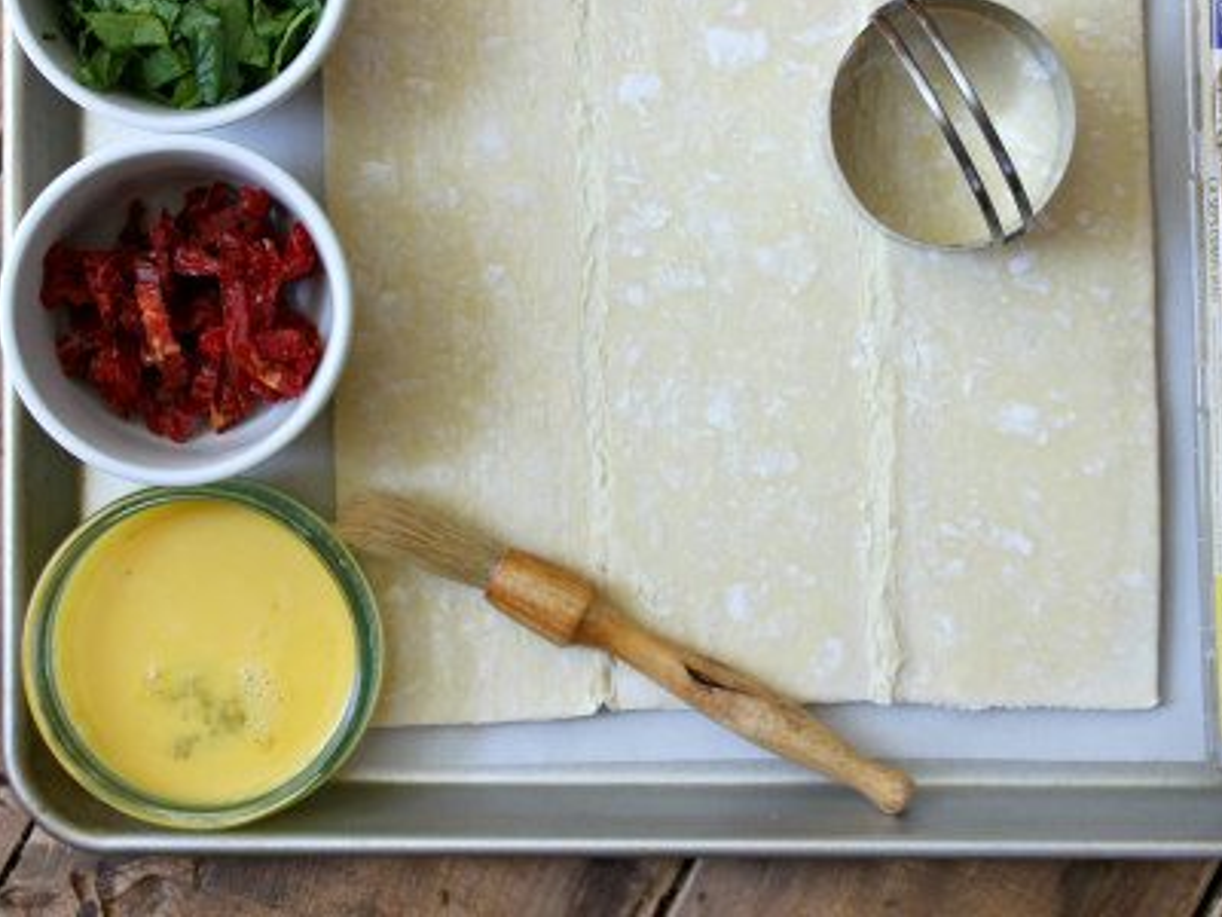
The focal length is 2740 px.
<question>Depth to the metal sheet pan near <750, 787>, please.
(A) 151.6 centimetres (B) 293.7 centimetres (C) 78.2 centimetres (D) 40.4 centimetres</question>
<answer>C</answer>
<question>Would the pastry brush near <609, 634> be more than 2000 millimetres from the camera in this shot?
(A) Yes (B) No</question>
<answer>B</answer>
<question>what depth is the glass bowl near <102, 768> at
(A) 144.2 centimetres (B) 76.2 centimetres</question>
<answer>B</answer>
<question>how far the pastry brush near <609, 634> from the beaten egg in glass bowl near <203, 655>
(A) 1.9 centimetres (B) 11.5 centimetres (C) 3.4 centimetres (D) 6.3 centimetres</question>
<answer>B</answer>
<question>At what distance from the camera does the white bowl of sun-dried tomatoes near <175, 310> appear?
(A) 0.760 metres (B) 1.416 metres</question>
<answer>A</answer>
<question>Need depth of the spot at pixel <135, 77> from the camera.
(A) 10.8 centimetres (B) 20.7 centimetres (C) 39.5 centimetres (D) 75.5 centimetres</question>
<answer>D</answer>
